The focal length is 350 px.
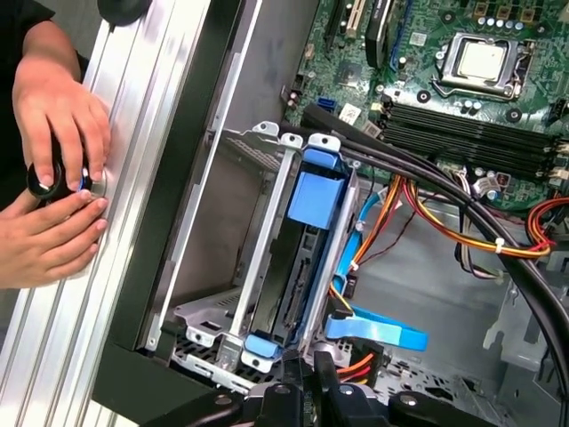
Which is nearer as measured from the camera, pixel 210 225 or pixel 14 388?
pixel 210 225

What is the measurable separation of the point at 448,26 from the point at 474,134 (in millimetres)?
104

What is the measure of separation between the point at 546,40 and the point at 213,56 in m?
0.284

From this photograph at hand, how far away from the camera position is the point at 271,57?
0.925 ft

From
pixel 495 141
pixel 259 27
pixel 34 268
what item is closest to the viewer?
pixel 259 27

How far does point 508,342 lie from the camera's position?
0.805 ft

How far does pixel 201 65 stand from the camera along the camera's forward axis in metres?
0.190

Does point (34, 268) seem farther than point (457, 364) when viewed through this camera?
Yes

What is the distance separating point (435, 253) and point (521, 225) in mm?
72

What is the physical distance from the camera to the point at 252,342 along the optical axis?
185 millimetres

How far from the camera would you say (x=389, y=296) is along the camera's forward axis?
0.323 m

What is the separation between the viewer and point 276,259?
192 mm

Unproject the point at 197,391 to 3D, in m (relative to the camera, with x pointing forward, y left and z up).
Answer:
(0.178, 0.044, -0.089)

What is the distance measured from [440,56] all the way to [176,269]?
0.942ft

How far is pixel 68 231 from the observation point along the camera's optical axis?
377mm

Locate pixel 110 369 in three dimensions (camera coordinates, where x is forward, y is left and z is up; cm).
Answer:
(19.1, 9.6, -8.3)

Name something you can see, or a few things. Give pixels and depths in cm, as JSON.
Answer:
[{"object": "disk", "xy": [302, 258], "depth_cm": 19.0}]

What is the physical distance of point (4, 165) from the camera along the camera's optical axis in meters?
0.479
